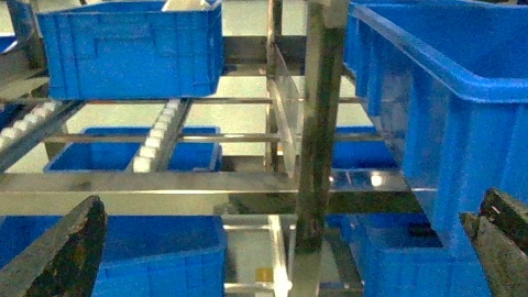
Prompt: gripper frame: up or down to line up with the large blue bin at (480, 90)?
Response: down

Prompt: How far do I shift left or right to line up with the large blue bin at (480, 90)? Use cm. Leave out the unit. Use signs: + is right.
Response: 16.1

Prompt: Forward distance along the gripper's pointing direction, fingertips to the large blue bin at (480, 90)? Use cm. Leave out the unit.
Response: 22.1

